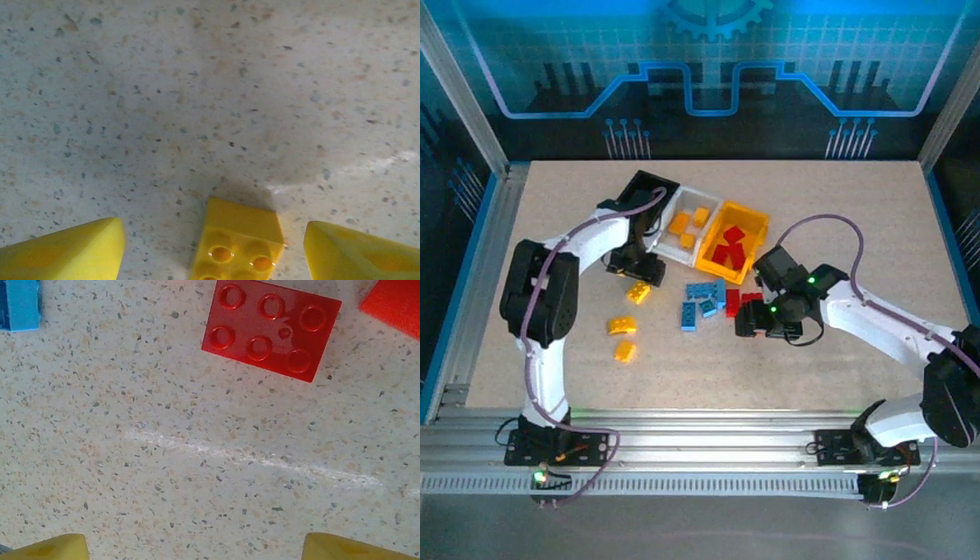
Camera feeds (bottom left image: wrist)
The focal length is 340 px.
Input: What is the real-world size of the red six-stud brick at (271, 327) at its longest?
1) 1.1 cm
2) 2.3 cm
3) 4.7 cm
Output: 3) 4.7 cm
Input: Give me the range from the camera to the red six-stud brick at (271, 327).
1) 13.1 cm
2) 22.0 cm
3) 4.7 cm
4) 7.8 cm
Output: 1) 13.1 cm
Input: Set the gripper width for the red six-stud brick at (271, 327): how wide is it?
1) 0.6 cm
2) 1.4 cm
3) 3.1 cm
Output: 3) 3.1 cm
